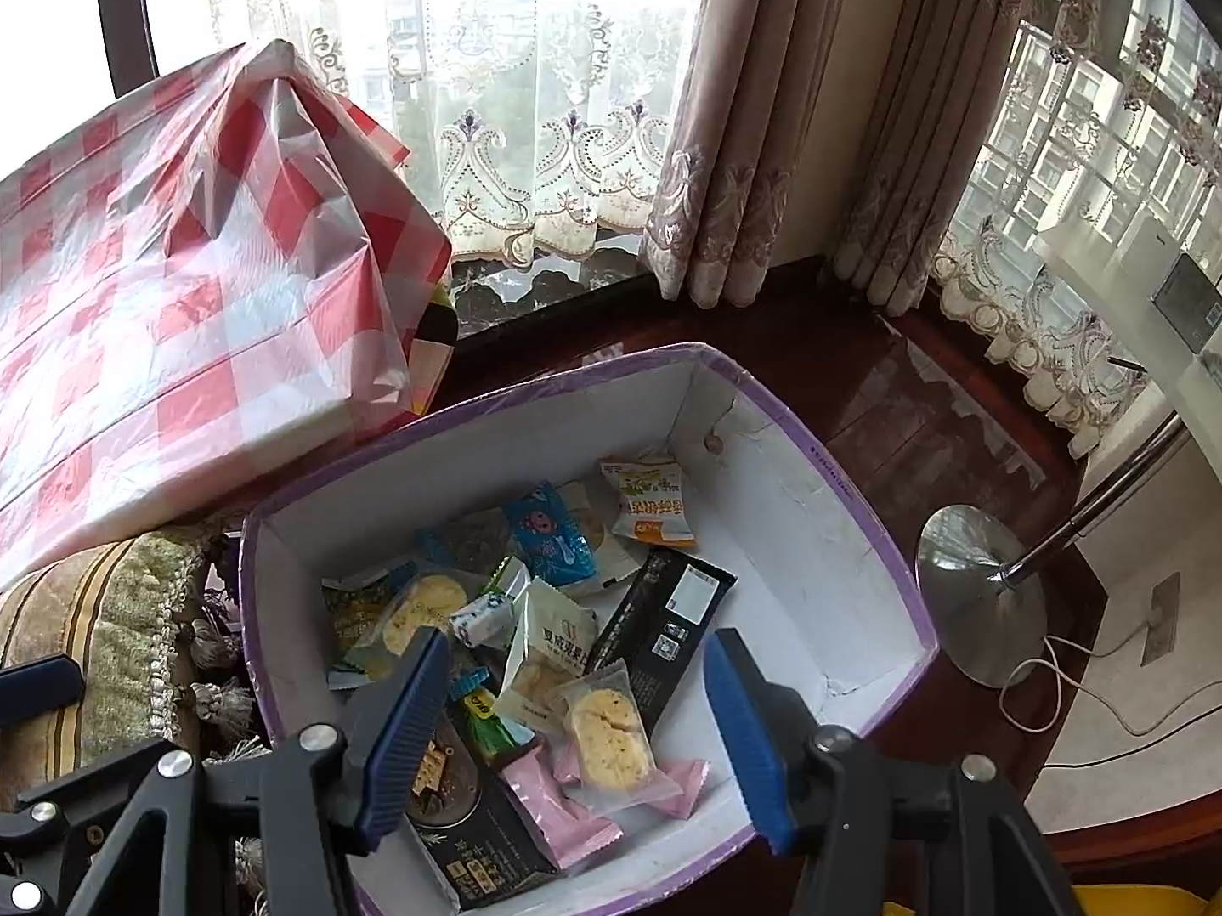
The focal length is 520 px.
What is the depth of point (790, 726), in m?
0.080
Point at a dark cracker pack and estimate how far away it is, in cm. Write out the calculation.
Position in the image: (657, 627)
Endpoints: (614, 611), (692, 654)
Apparent size = √((692 − 614)² + (654 − 611)²) = 89 px
Physical size ≈ 5.7 cm
Depth = focal length × physical size ÷ apparent size = 520 × 5.7 ÷ 89 = 33.3 cm
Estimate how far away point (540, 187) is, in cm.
93.8
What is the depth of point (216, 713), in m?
0.172
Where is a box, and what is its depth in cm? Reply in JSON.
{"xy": [827, 608], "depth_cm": 31.0}
